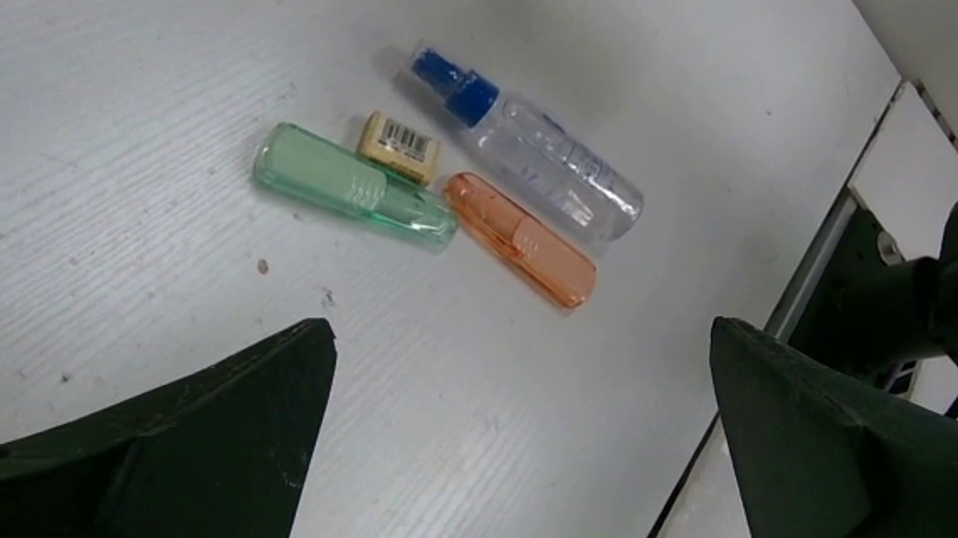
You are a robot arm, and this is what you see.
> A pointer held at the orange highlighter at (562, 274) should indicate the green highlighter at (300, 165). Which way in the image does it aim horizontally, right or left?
left
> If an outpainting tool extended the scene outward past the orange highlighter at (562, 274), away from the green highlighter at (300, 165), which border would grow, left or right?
right
